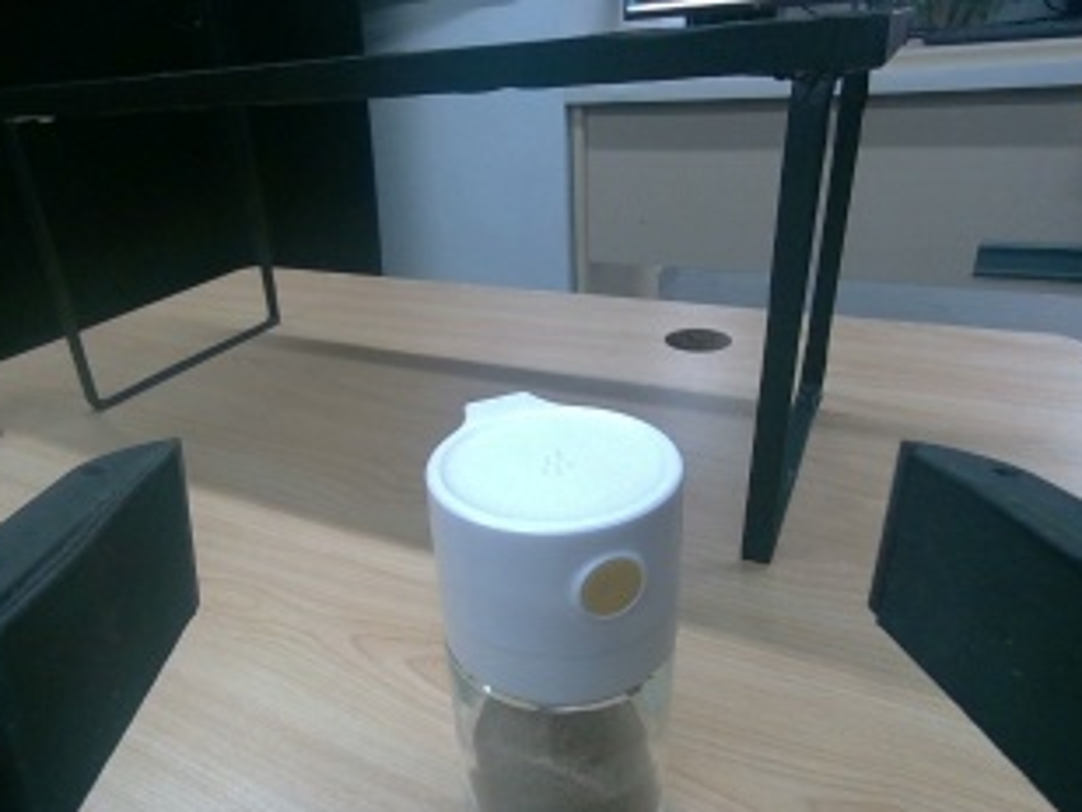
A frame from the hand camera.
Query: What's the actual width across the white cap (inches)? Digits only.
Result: 2.5
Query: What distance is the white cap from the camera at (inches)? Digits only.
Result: 8.1
